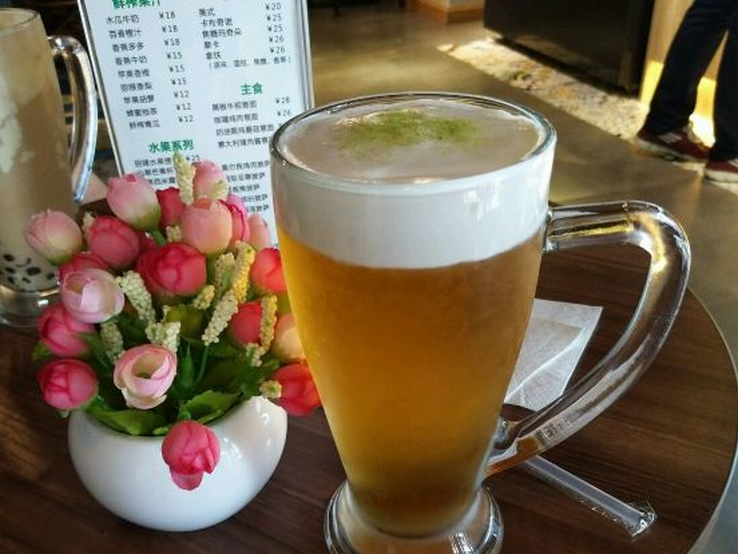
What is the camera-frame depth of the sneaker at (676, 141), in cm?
264.5
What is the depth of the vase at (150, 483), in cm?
33.7
